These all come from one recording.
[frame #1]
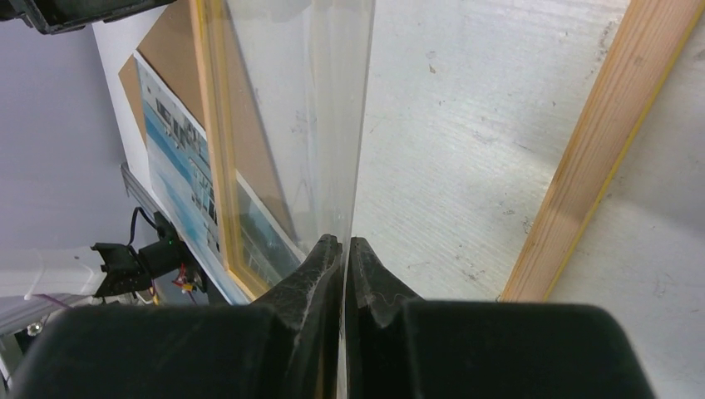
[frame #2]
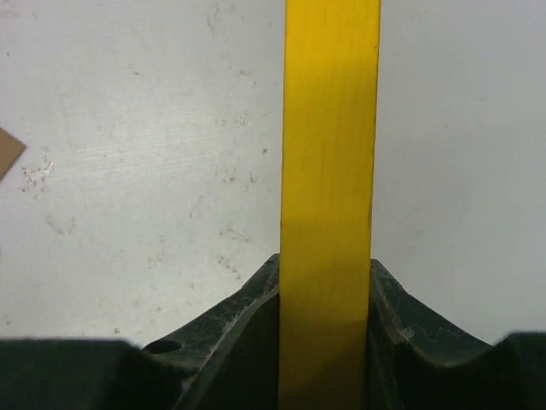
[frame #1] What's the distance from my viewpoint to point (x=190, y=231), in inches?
Seen from the camera, point (x=190, y=231) lies at a depth of 23.5 inches.
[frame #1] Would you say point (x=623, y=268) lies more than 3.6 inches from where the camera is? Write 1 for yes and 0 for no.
1
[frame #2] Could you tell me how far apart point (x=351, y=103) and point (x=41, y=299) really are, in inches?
The distance of point (x=351, y=103) from point (x=41, y=299) is about 16.7 inches.
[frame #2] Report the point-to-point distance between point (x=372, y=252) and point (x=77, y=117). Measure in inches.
The distance from point (x=372, y=252) to point (x=77, y=117) is 11.8 inches.
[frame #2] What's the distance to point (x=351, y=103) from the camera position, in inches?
Point (x=351, y=103) is at a depth of 3.6 inches.
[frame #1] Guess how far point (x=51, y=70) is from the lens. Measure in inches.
The picture puts point (x=51, y=70) at a depth of 25.6 inches.
